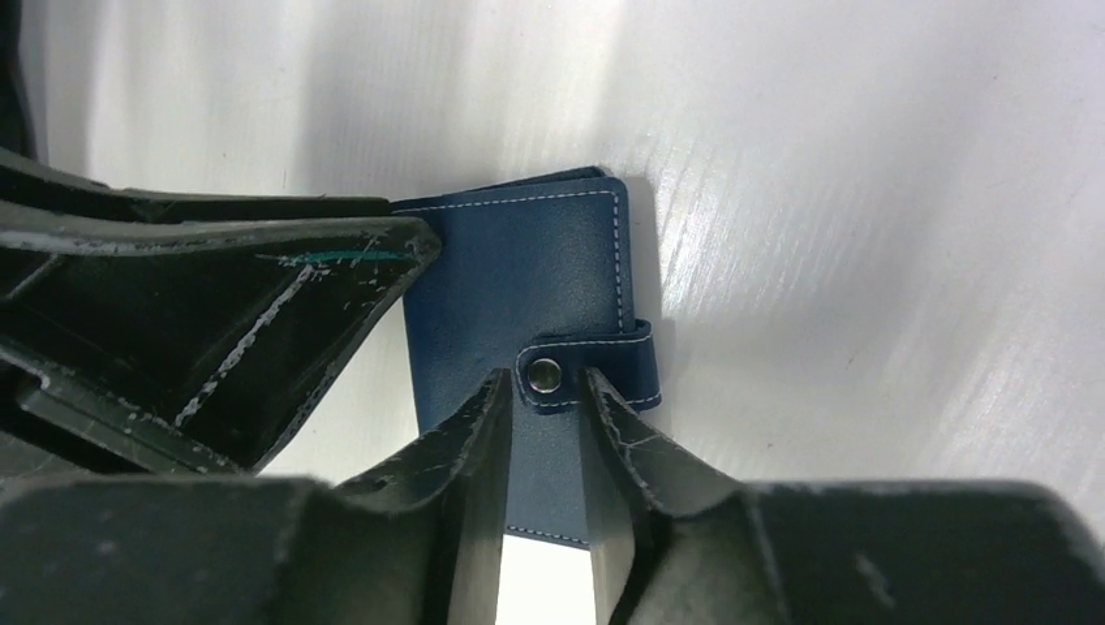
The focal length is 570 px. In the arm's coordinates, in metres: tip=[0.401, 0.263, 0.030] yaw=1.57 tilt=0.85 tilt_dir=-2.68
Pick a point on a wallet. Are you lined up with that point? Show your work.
Wallet: pixel (519, 300)
Spot straight below the gripper: (556, 371)
Offset right in the picture: about -0.014 m
Offset up in the picture: about 0.018 m
Picture right, in the arm's axes = (cos(yaw), sin(yaw)) = (cos(1.57), sin(1.57)) = (0.001, 1.000)
Picture up, in the arm's axes = (-sin(yaw), cos(yaw)) = (-1.000, 0.001)
Move = offset right * picture right + offset up * picture up = -0.014 * (0.001, 1.000) + 0.018 * (-1.000, 0.001) = (-0.018, -0.014) m
Goal = tip + move = (0.401, 0.263) + (-0.018, -0.014) = (0.383, 0.249) m
Distance to move = sqrt((-0.018)^2 + (-0.014)^2) = 0.023 m
Lined up (within 0.02 m)? 0.023 >= 0.02, so no
